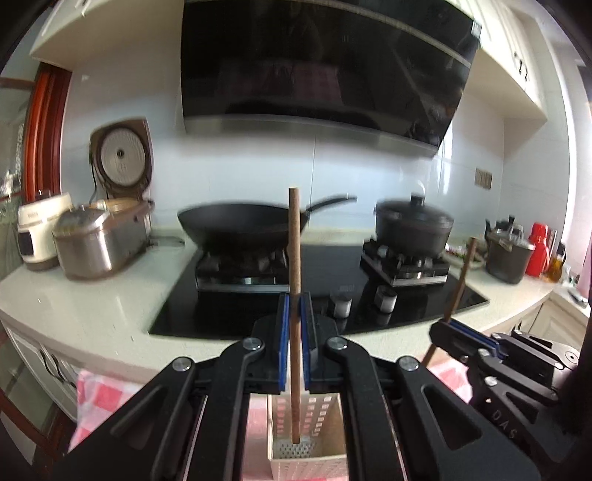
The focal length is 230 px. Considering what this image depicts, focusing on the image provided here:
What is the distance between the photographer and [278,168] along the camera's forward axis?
77.0cm

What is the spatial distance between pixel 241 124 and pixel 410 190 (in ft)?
2.364

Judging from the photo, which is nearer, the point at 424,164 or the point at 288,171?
the point at 288,171

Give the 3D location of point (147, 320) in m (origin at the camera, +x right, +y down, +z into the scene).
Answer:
(-0.277, 0.145, 0.345)

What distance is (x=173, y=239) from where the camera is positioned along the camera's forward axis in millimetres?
725

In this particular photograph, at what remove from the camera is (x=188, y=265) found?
22.16 inches

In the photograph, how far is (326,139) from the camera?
2.480 feet

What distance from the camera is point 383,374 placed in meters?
0.069

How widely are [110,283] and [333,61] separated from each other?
0.832 meters

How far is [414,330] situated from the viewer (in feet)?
1.233

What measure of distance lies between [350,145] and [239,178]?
0.419 m

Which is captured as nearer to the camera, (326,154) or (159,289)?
(159,289)

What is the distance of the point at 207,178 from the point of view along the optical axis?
743 millimetres

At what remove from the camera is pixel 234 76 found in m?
0.489

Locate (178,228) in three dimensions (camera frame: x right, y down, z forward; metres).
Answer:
(-0.439, -0.058, 0.786)

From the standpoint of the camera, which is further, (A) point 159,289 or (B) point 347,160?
(B) point 347,160

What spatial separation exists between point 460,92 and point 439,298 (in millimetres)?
706
